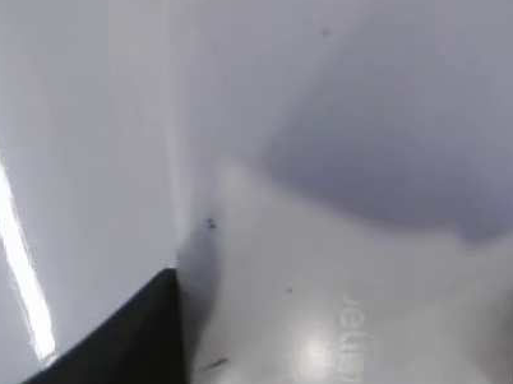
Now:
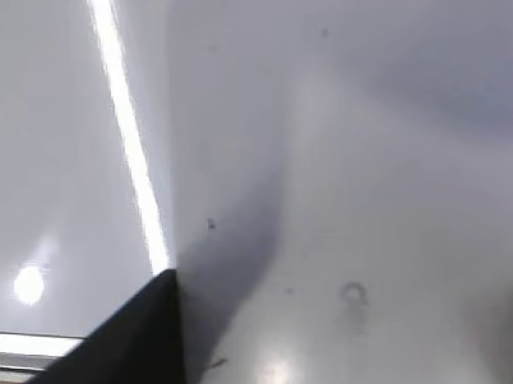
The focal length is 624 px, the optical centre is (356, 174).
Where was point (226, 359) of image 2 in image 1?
moved
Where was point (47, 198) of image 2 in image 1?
out of view
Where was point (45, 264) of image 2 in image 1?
out of view
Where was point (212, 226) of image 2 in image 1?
moved
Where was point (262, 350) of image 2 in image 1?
moved
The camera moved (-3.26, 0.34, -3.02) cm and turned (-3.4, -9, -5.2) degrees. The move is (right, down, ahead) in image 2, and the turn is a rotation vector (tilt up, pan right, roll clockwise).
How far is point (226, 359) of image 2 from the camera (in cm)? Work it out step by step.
Match in image 1: it moved, so can't triangulate
Estimated depth ≈ 11.4 cm
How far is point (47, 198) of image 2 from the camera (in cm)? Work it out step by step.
Match in image 1: out of view, so can't triangulate
Estimated depth ≈ 23.5 cm
